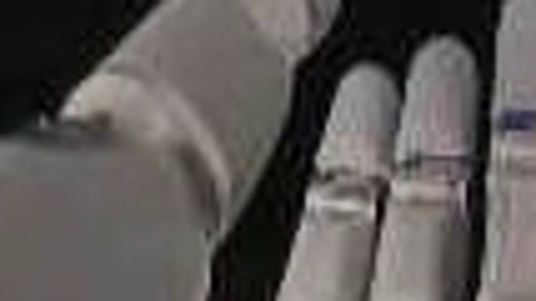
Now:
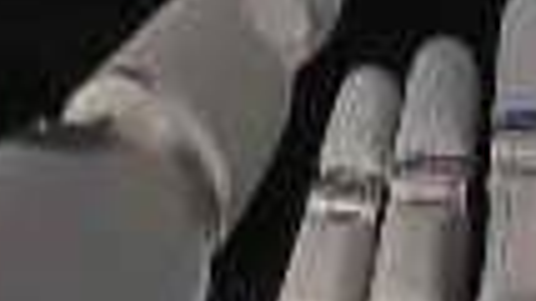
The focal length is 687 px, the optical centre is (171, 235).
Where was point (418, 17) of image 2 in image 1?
[417, 16]
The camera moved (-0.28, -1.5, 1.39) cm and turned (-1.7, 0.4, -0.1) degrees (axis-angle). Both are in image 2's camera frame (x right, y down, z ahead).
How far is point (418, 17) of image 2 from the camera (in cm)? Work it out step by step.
In image 1: (417, 16)
Lens distortion: too large to triangulate
Depth by eye ≈ 59.5 cm
